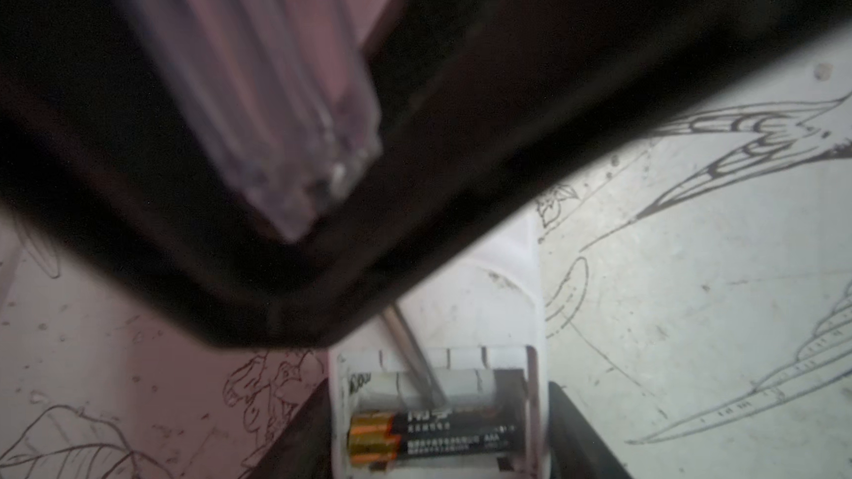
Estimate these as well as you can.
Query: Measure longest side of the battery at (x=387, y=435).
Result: 1.7 inches
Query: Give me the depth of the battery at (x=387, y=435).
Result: 3.2 inches
